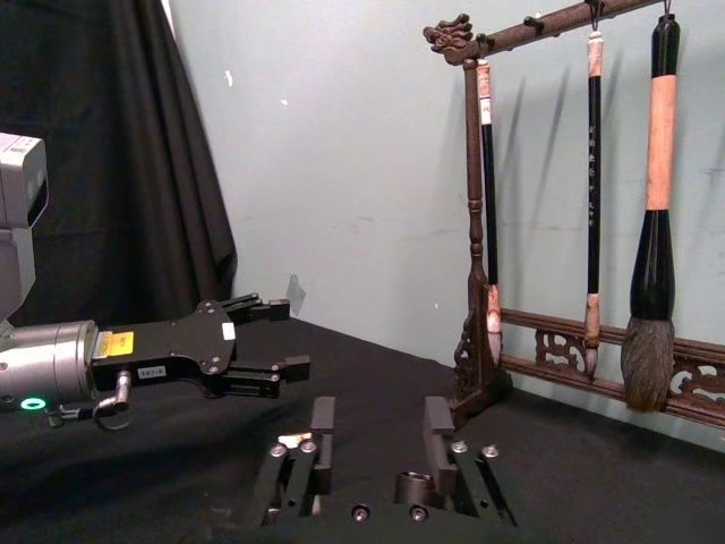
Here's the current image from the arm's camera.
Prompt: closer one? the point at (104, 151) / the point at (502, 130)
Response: The point at (502, 130).

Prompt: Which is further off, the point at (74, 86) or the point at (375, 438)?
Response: The point at (74, 86).

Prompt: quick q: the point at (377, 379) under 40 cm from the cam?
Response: No.

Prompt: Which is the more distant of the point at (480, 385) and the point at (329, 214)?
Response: The point at (329, 214).

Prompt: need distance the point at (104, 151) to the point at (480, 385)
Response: 81.8 cm.

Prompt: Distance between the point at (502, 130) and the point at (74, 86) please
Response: 79.4 cm.

